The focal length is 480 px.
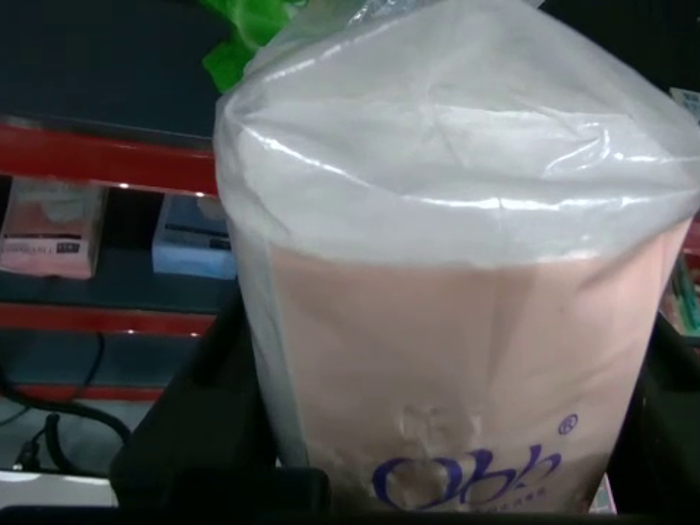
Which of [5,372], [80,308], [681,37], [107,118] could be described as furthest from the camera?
[5,372]

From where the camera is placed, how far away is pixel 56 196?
0.738 m

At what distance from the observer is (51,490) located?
2.998 ft

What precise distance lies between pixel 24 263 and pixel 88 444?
1.719 ft

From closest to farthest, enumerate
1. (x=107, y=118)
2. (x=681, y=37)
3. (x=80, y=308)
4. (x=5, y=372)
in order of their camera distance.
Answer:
(x=107, y=118) < (x=681, y=37) < (x=80, y=308) < (x=5, y=372)

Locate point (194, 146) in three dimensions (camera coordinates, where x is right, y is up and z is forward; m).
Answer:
(-0.114, 0.086, 0.364)

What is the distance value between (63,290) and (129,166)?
17.12 inches

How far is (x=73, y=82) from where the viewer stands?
0.362m

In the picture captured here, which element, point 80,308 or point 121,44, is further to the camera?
point 80,308

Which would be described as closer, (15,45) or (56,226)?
(15,45)

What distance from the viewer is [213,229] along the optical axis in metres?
0.745

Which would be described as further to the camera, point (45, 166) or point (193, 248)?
point (193, 248)

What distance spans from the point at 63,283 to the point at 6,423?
0.531 m

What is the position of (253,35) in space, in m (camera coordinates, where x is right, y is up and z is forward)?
(-0.057, 0.135, 0.289)

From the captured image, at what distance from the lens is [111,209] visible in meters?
0.762

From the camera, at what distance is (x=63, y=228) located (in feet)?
2.351

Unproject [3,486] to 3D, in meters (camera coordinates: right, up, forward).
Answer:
(-0.616, -0.401, 0.908)

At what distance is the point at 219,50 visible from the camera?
367mm

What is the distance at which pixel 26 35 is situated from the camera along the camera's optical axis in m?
0.371

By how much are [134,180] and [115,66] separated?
87mm

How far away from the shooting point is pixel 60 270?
70.9 centimetres

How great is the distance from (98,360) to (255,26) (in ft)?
3.142

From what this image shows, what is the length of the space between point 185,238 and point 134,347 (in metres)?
0.456
